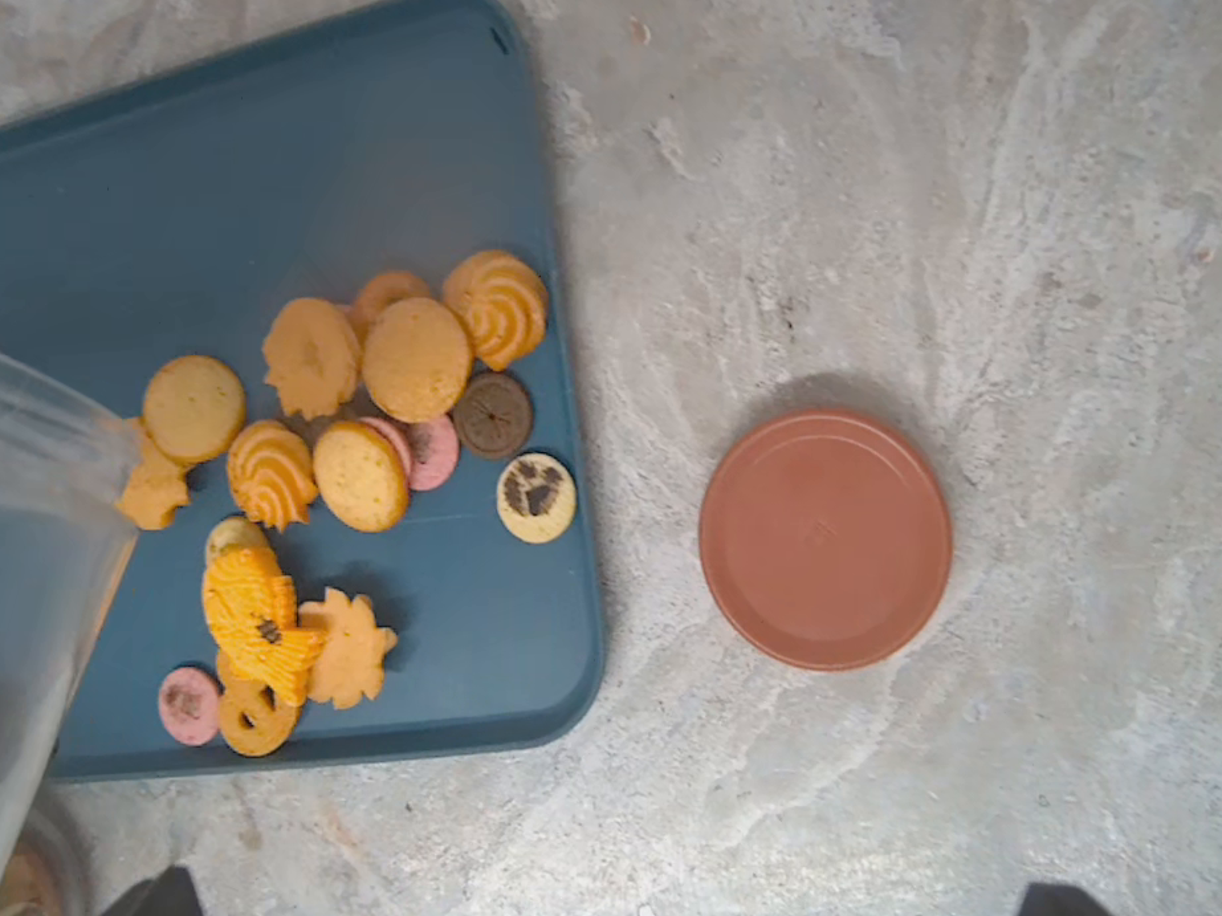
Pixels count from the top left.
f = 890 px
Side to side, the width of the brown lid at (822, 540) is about 8cm.
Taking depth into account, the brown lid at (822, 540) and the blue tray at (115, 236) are 32cm apart.
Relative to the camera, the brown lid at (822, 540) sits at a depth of 30cm.
